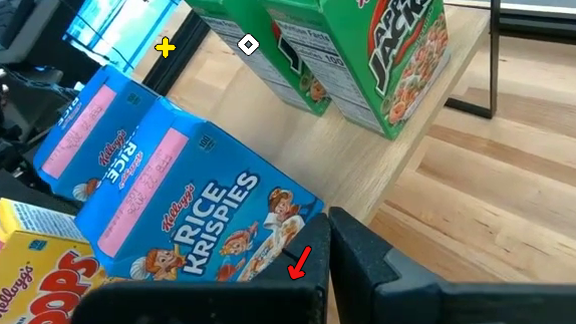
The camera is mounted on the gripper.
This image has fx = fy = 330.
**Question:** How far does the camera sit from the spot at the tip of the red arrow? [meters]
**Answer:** 0.061 m

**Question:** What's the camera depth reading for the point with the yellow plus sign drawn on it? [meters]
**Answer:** 0.740 m

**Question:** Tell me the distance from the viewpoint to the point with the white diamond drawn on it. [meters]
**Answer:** 0.196 m

